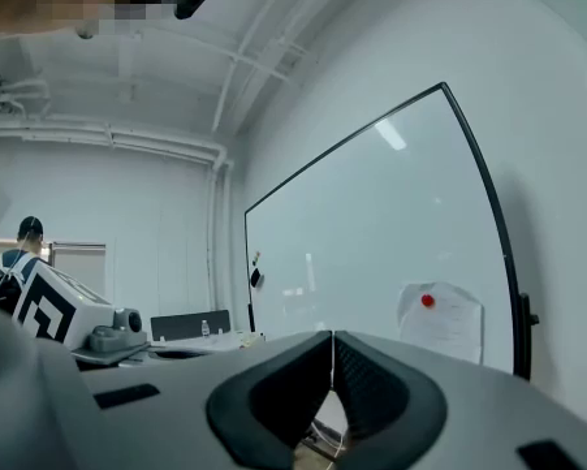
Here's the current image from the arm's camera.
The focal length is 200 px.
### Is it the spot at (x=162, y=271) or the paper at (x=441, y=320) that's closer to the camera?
the paper at (x=441, y=320)

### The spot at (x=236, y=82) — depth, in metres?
The spot at (x=236, y=82) sits about 1.979 metres away.

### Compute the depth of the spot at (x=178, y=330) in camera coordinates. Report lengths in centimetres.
That's 161.9 centimetres.

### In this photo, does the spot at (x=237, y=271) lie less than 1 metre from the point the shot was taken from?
no

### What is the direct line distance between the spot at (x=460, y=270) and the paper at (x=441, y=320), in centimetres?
Somewhere around 12.5 centimetres.

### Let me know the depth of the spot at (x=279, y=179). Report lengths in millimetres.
It's about 1705 millimetres away.

